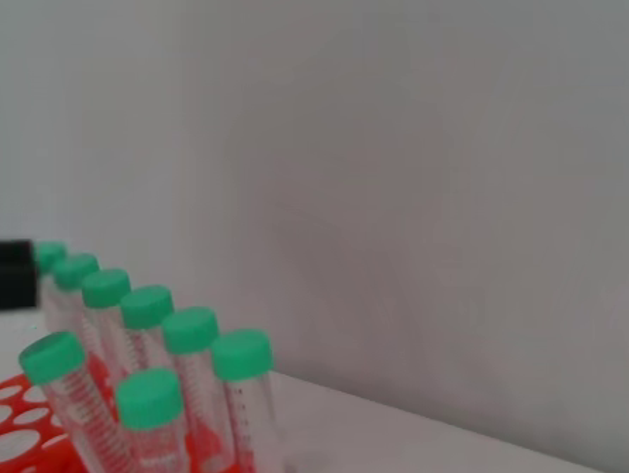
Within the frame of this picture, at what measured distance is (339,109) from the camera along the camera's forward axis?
46.4 centimetres

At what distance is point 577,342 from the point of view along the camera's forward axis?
0.428 m

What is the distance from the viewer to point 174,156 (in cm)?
56.3

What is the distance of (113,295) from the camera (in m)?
0.394

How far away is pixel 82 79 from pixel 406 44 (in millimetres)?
263

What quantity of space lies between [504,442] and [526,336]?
0.225 ft

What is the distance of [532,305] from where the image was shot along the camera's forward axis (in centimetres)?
43.6

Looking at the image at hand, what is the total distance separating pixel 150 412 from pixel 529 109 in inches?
8.49

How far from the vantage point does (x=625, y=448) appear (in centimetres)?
43.5

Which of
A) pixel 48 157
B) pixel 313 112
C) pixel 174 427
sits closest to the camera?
pixel 174 427

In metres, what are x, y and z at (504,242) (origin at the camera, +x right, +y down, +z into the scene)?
(0.097, 0.003, 0.431)

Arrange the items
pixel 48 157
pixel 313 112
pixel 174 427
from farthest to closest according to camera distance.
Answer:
1. pixel 48 157
2. pixel 313 112
3. pixel 174 427

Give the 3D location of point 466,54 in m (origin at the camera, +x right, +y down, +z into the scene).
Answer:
(0.072, -0.087, 0.403)

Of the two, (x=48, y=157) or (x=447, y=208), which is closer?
(x=447, y=208)

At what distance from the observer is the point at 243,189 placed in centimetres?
53.6

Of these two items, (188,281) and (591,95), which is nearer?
(591,95)

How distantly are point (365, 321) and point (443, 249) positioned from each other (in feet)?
0.271

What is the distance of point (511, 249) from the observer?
1.412 ft

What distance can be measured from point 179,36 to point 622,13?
0.878 ft

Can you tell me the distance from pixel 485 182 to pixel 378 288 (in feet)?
0.346

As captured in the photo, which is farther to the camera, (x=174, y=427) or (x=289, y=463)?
(x=289, y=463)

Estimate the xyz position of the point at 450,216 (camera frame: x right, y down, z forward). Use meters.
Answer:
(0.072, -0.010, 0.446)

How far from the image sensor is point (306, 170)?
0.496 meters
